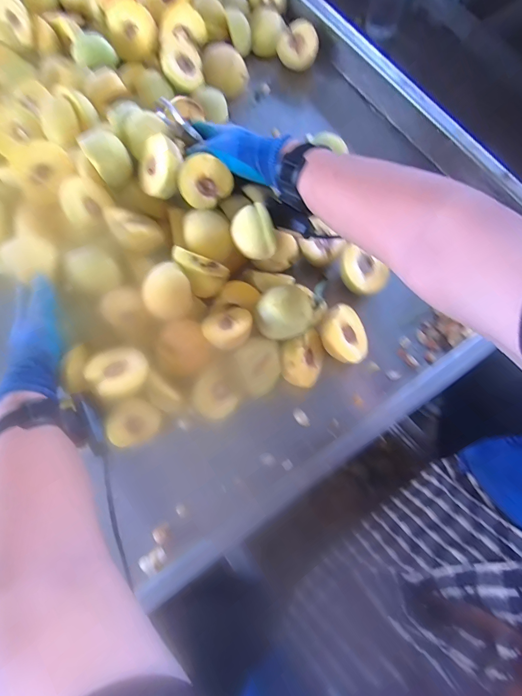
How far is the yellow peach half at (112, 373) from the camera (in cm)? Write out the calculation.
Opposite edges: (83, 373), (149, 373)
Physical size ≈ 7.6 cm
Apparent size = 149 - 83 = 66 px
Focal length ≈ 360 px
Depth = focal length · physical size / apparent size = 360 · 7.6 / 66 = 41.5 cm
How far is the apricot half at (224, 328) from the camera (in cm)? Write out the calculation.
Opposite edges: (201, 328), (252, 328)
Physical size ≈ 6.2 cm
Apparent size = 252 - 201 = 51 px
Depth = focal length · physical size / apparent size = 360 · 6.2 / 51 = 43.8 cm
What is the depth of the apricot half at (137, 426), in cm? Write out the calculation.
Opposite edges: (105, 422), (162, 422)
Physical size ≈ 6.8 cm
Apparent size = 162 - 105 = 57 px
Depth = focal length · physical size / apparent size = 360 · 6.8 / 57 = 42.9 cm
